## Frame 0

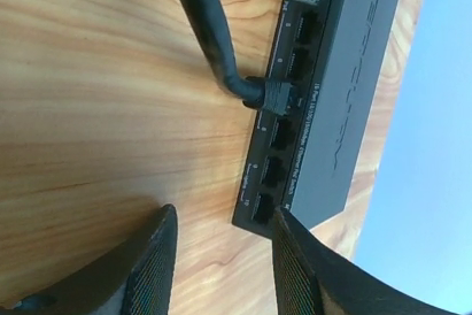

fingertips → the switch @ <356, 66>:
110 mm
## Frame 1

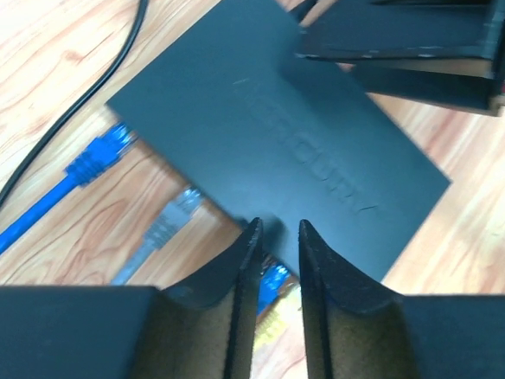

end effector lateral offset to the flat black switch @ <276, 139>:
left 2 mm
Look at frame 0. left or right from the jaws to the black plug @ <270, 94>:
right
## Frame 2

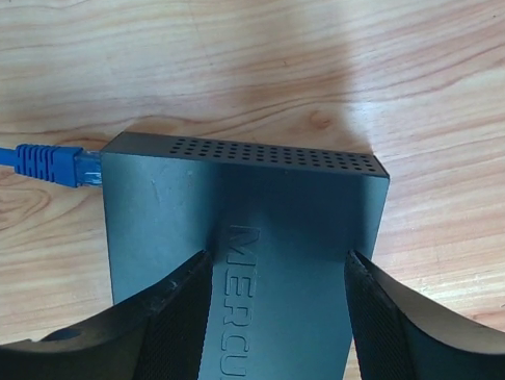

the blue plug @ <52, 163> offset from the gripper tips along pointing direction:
24 mm
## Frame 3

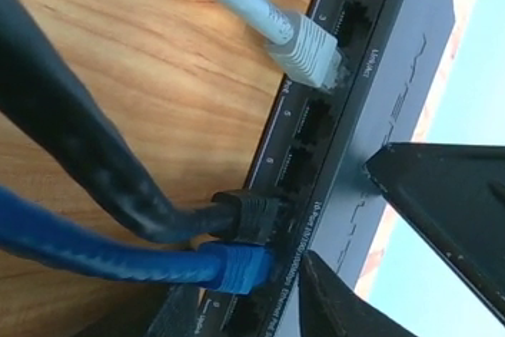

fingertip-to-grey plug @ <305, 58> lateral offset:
right 14 mm
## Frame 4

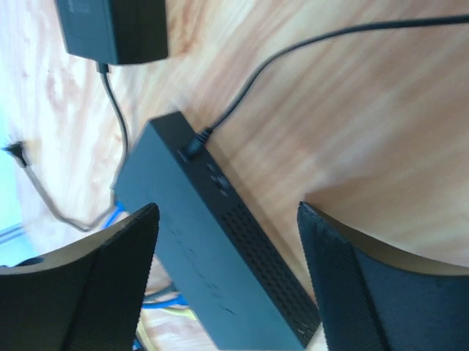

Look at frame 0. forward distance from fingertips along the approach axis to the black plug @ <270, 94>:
38 mm
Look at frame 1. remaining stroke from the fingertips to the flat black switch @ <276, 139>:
45 mm
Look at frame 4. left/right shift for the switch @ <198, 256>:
left 21 mm
